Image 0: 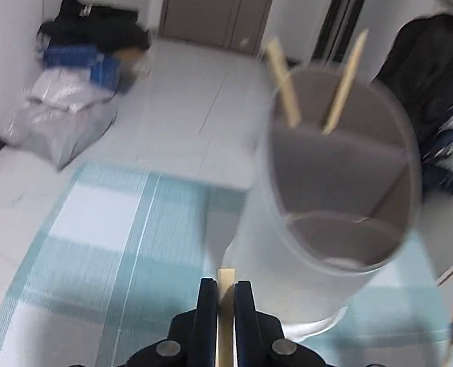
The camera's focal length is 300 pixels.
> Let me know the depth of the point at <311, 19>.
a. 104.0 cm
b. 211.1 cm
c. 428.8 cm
b. 211.1 cm
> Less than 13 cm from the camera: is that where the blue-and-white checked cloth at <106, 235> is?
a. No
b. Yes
a. No
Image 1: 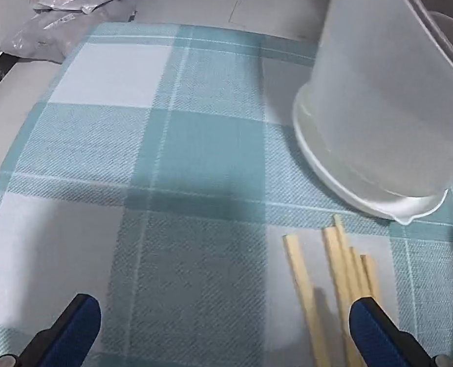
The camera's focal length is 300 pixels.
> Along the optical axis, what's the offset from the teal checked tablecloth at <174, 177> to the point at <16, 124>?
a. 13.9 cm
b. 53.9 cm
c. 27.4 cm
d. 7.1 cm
b. 53.9 cm
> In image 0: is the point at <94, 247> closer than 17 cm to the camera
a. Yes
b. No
b. No
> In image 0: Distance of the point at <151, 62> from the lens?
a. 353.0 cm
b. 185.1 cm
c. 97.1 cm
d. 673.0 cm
b. 185.1 cm
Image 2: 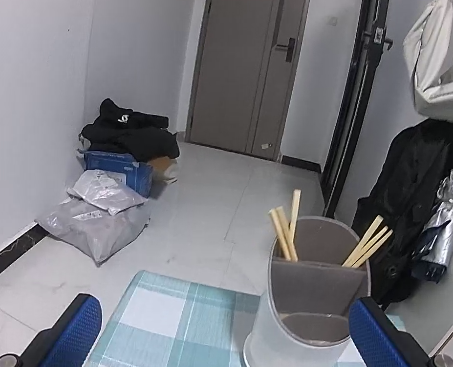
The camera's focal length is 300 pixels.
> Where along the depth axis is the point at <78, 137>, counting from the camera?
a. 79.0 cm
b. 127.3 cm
b. 127.3 cm
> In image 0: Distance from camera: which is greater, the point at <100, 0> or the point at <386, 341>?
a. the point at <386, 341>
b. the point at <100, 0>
b. the point at <100, 0>
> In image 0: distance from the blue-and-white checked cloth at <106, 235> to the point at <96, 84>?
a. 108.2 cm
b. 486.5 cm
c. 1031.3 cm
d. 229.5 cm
a. 108.2 cm
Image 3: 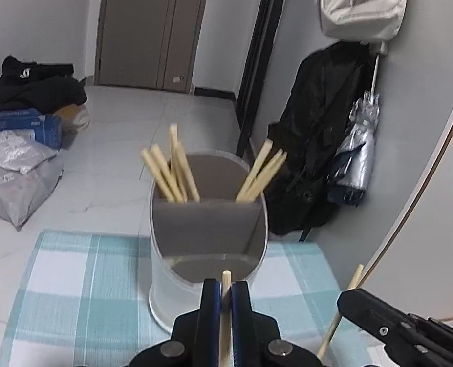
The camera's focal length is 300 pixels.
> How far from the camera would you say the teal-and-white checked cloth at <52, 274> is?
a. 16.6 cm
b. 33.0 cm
b. 33.0 cm
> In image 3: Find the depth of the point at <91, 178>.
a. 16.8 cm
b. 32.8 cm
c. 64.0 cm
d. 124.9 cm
d. 124.9 cm
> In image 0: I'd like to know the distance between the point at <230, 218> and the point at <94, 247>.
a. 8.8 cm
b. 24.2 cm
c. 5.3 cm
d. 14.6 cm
d. 14.6 cm
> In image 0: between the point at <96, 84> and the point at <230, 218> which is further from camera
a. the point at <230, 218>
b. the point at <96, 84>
b. the point at <96, 84>
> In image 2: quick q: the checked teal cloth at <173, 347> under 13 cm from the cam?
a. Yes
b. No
b. No
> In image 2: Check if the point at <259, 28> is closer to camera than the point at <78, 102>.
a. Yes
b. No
b. No
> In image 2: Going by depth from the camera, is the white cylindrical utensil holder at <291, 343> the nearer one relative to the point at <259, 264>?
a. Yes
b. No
a. Yes
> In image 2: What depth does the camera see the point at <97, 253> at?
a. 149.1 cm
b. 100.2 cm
b. 100.2 cm
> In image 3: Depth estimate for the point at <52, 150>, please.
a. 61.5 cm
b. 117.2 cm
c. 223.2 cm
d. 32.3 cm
b. 117.2 cm
